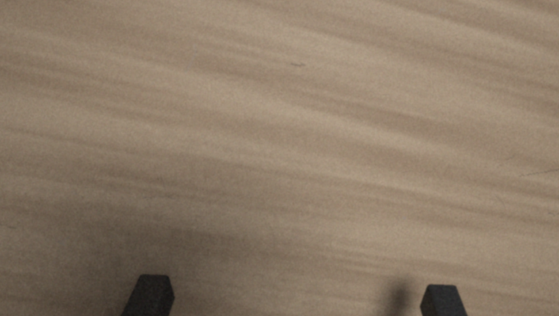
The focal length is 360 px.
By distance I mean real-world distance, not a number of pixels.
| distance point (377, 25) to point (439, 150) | 4.7 cm |
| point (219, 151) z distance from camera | 11.9 cm |
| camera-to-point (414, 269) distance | 12.8 cm |
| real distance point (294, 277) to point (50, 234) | 8.1 cm |
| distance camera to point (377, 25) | 11.5 cm |
